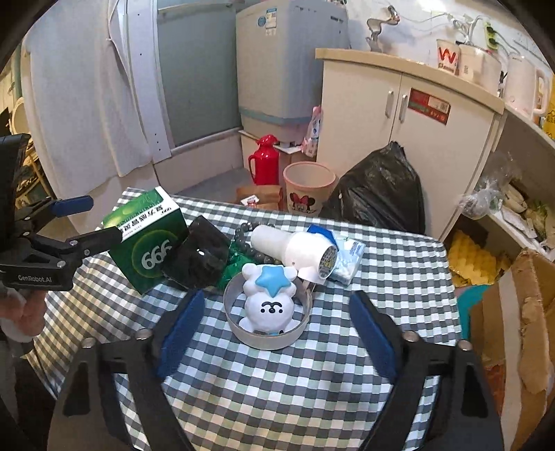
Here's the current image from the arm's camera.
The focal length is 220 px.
How much is the width of the black pouch? 5.5 cm
How far does the camera sit from the tissue pack? 23.1 cm
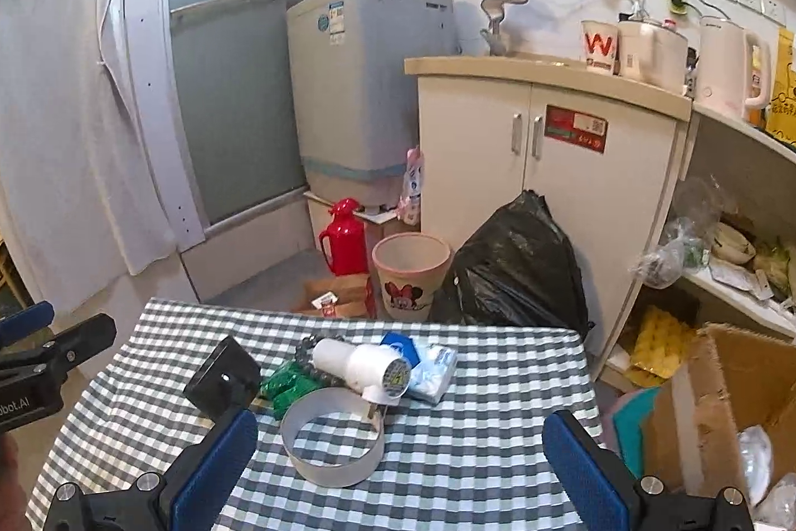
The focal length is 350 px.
How much is the width of the white hair dryer? 4.1 cm
How far does the camera sit from the white hair dryer? 27.2 cm
